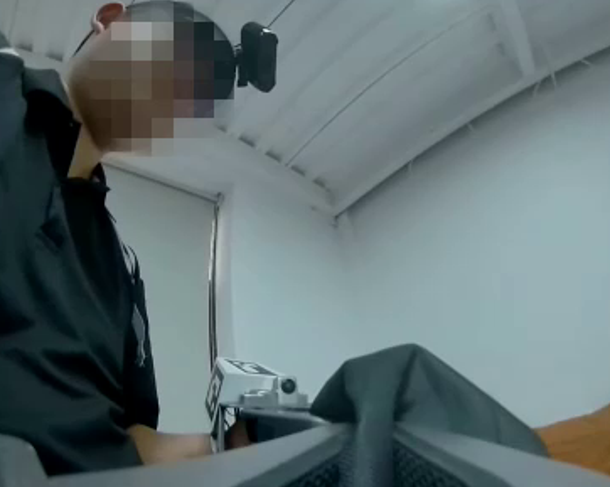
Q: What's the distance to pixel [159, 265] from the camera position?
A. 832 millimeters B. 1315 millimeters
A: B
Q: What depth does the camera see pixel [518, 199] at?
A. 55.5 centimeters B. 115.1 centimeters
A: B
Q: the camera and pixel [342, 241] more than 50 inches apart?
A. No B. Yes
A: B
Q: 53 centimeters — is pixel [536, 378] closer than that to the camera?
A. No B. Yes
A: A
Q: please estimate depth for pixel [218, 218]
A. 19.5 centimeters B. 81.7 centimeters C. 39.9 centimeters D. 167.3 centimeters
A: D
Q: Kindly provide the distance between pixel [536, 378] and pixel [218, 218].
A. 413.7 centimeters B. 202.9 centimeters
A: B
